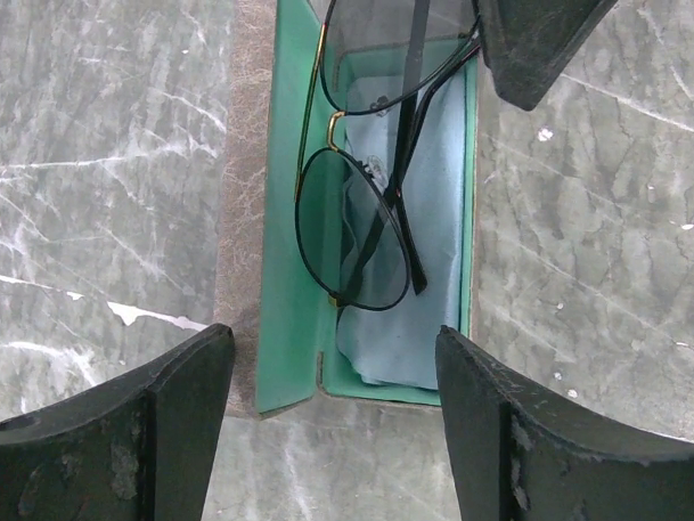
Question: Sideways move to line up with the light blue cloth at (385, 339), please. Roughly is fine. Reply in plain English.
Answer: The left/right displacement of the light blue cloth relative to the tool tip is 0.02m right.

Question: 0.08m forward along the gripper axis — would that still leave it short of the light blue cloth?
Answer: No

